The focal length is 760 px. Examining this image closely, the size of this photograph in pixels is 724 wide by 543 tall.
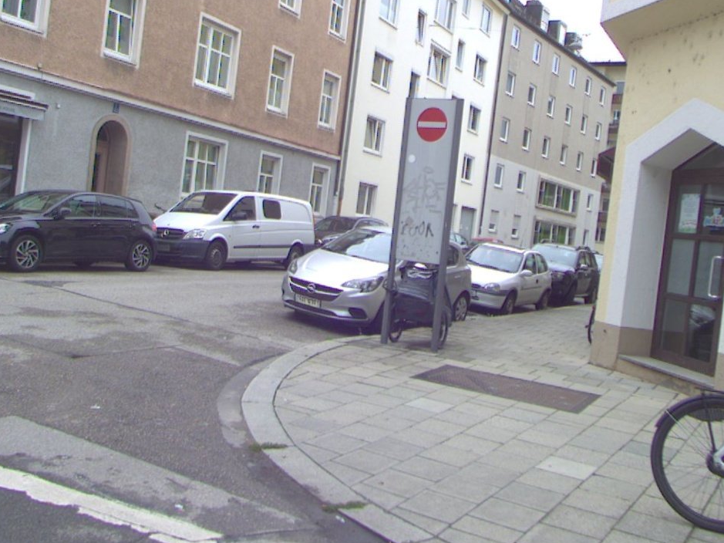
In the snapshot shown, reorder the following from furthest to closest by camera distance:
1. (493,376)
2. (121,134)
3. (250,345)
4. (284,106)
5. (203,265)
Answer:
(284,106) > (121,134) > (203,265) > (250,345) > (493,376)

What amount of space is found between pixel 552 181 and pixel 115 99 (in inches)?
1546

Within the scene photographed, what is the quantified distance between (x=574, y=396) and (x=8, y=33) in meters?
15.2

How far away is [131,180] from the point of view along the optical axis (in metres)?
20.8

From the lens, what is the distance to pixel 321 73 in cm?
2837

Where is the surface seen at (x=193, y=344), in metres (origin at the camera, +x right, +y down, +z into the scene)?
(-1.85, 0.77, 8.34)

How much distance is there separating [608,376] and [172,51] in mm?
16861

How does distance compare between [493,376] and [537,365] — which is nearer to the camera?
[493,376]

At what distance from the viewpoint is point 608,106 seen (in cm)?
6131

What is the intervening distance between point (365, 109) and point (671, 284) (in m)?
23.9

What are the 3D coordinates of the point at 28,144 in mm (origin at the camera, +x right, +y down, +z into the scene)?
(-7921, -2905, 17772)

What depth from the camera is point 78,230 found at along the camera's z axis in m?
13.4

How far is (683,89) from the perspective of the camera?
8.27m

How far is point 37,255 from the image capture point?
12.6 metres

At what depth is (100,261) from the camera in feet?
46.2

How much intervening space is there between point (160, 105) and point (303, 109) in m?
7.49

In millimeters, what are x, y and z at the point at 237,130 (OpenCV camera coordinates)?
(-4011, -4359, 24243)

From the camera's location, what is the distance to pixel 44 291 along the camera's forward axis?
34.2 ft

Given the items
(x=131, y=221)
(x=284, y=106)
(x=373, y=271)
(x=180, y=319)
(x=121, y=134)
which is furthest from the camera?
(x=284, y=106)

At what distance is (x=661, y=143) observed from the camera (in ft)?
28.1

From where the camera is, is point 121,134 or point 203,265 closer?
point 203,265

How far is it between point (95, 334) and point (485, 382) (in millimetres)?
4069

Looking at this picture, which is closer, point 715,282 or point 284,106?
point 715,282
